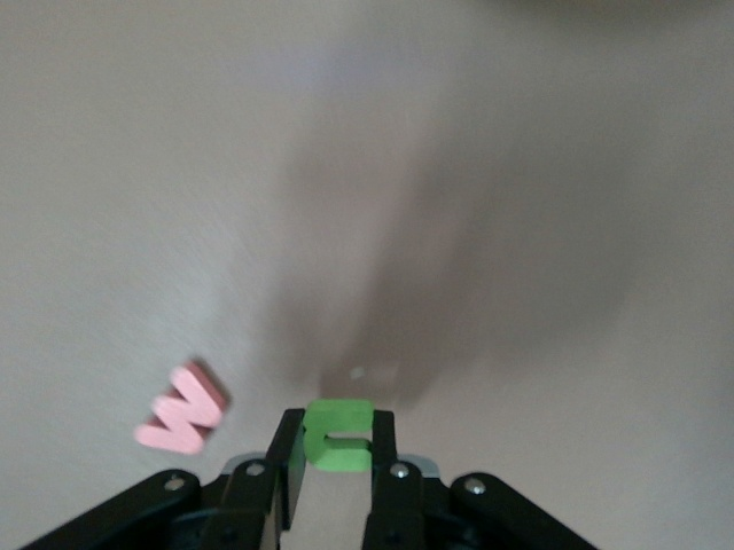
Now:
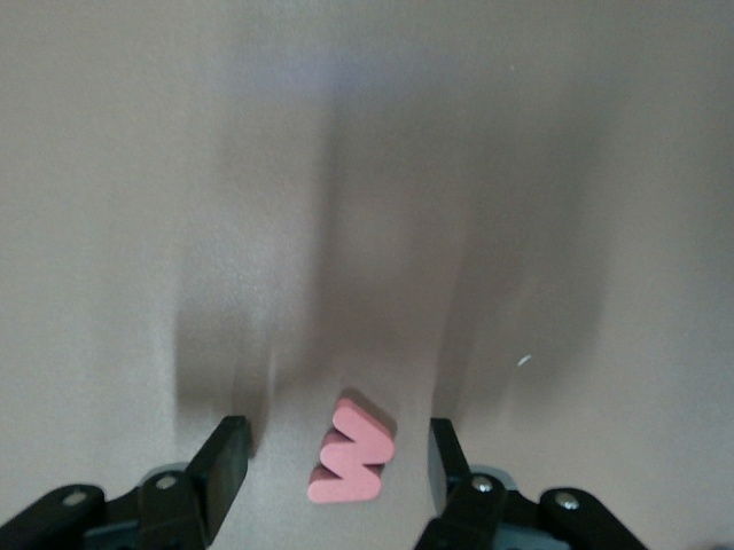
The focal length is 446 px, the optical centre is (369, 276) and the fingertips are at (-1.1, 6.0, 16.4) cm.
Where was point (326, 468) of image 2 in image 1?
[157, 417]
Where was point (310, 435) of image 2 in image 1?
[152, 387]
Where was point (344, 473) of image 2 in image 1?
[172, 426]
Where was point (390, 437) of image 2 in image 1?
[221, 406]
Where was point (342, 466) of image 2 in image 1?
[171, 420]
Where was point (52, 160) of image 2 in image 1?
out of view
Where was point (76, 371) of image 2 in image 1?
out of view
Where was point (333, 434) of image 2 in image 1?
[170, 390]
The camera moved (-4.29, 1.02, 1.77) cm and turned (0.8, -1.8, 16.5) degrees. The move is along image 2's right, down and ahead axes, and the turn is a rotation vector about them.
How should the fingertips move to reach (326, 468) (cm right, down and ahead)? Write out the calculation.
Match in image 1: (157, 417)
Lens distortion: small
Corrected for the turn = (157, 417) rotated by (-0.8, 1.8, -16.5) degrees = (222, 474)
Disparity in x = 222 - 326 = -104 px
Pixels from centre = 222 - 369 = -147 px
Depth = (focal length * move right - pixels from centre * move ahead) / disparity = (446 * (-4.29) - (-147) * 1.77) / (-104) = (-1913.34 - (-260.19)) / (-104) = -1653.15 / (-104) = 15.9 cm
Right of the camera = (x - centre x) * depth / focal length = (326 - 369) * 15.9 / 446 = -1.5 cm
Down from the camera = (y - centre y) * depth / focal length = (468 - 276) * 15.9 / 446 = 6.8 cm
Offset = (right, down, depth) - fingertips = (-1.5, 6.8, 15.9) - (-1.1, 6.0, 16.4) = (-0.4, 0.8, -0.5) cm
Between the fingers? yes
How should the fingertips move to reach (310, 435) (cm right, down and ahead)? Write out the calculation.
Match in image 1: (152, 387)
Lens distortion: small
Corrected for the turn = (152, 387) rotated by (-0.8, 1.8, -16.5) degrees = (209, 447)
Disparity in x = 209 - 310 = -101 px
Pixels from centre = 209 - 369 = -160 px
Depth = (focal length * move right - pixels from centre * move ahead) / disparity = (446 * (-4.29) - (-160) * 1.77) / (-101) = (-1913.34 - (-283.2)) / (-101) = -1630.14 / (-101) = 16.1 cm
Right of the camera = (x - centre x) * depth / focal length = (310 - 369) * 16.1 / 446 = -2.1 cm
Down from the camera = (y - centre y) * depth / focal length = (435 - 276) * 16.1 / 446 = 5.7 cm
Offset = (right, down, depth) - fingertips = (-2.1, 5.7, 16.1) - (-1.1, 6.0, 16.4) = (-1.0, -0.3, -0.3) cm
Between the fingers? yes
